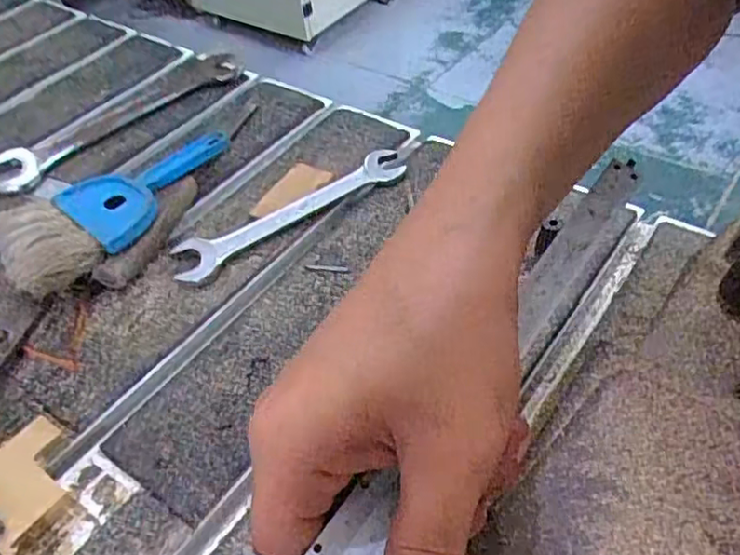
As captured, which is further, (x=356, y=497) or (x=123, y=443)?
(x=123, y=443)

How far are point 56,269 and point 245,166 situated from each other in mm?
188

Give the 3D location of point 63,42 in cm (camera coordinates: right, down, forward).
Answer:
(-34.1, -26.2, 72.8)

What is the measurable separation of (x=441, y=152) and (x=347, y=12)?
185.6 centimetres

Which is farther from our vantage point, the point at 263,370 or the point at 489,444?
the point at 263,370

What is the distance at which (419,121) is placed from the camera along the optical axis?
1.999 metres

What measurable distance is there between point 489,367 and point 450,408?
16mm

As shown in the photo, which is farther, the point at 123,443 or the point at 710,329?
the point at 123,443

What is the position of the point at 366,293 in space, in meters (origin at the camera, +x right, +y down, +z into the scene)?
(-0.001, 0.005, 0.187)

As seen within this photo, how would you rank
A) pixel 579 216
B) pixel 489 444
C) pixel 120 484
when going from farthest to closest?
pixel 120 484, pixel 579 216, pixel 489 444

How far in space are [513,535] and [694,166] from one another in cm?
167.9

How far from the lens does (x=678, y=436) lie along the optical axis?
0.758 ft

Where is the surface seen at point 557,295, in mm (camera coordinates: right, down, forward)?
(72, 7, 246)

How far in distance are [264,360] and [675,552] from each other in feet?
0.856

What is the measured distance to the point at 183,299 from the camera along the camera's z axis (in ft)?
1.473

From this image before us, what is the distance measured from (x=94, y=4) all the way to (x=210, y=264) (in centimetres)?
236.8

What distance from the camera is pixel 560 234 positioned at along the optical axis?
0.256 meters

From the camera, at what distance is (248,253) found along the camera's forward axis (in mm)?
470

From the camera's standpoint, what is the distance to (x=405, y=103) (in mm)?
2012

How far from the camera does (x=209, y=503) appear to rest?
34.8 cm

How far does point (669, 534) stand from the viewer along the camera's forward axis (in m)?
0.208

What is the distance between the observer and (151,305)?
0.448 meters

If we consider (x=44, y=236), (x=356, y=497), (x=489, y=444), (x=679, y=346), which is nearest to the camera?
(x=489, y=444)
